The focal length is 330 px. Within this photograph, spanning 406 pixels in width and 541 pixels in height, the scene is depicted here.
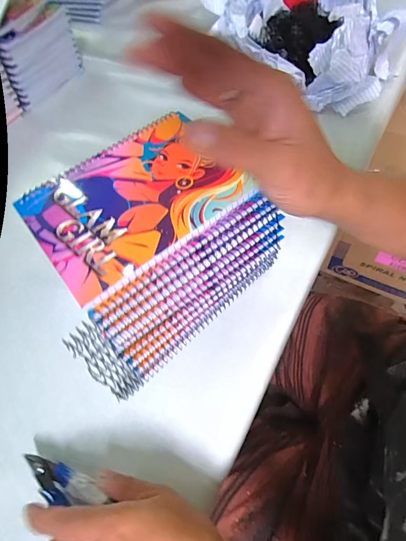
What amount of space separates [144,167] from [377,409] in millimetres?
348

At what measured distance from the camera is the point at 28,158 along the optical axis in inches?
22.24

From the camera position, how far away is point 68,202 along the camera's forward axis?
1.001 ft

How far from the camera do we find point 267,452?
41.3cm

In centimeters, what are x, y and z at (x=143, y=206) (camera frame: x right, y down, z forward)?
(-5.3, -5.7, 29.5)

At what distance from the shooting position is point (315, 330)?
1.572ft

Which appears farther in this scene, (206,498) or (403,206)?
(206,498)

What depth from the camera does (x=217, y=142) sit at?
168mm

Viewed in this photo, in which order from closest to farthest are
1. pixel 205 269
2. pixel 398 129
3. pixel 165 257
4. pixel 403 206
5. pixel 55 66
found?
pixel 403 206 < pixel 165 257 < pixel 205 269 < pixel 55 66 < pixel 398 129

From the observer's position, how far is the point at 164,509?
23.1 cm

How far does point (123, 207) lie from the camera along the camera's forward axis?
29.7 centimetres

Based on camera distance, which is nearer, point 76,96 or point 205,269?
point 205,269

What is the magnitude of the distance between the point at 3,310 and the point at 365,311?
459 millimetres

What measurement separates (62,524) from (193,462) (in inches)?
4.16

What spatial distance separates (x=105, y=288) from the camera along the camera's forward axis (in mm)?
251

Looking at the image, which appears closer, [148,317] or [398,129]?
[148,317]

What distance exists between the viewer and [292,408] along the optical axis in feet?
1.548

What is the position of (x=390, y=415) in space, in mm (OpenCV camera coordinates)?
(194, 151, 346)

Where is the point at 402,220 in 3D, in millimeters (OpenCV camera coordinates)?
(136, -34, 227)

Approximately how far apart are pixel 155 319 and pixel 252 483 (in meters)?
0.253

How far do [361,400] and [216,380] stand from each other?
0.570ft

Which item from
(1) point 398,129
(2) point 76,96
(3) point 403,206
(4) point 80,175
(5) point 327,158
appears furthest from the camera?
(1) point 398,129

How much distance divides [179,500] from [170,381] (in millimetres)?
99
